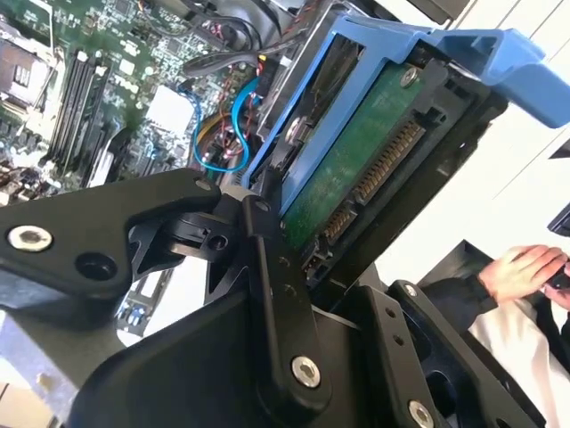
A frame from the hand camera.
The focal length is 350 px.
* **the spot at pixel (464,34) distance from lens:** 8.4 centimeters
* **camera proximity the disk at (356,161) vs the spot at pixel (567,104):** The spot at pixel (567,104)
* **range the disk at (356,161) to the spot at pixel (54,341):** 8.5 centimeters
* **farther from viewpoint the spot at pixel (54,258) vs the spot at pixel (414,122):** The spot at pixel (414,122)
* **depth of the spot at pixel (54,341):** 6.1 centimeters
